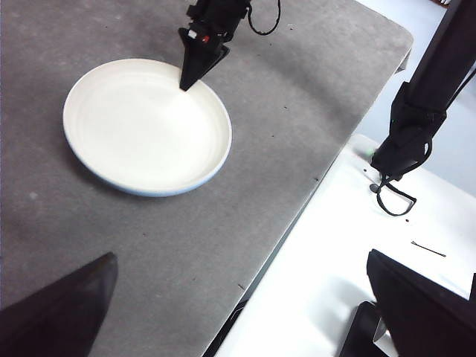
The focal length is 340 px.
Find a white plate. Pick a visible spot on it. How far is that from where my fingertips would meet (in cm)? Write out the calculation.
Where the fingertips would meet: at (246, 260), depth ≈ 12.3 cm
White plate: at (152, 137), depth ≈ 49.3 cm
Ahead = object depth - fingertip depth = 49.3 - 12.3 = 37.0 cm
Right of the fingertips ≈ -13.3 cm
Down from the fingertips ≈ -8.9 cm
Distance = sqrt(ahead^2 + right^2 + down^2) = sqrt(37.0^2 + (-13.3)^2 + (-8.9)^2) = 40.3 cm
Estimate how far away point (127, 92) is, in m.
0.507
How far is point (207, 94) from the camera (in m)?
0.544
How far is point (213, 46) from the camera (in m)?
0.494
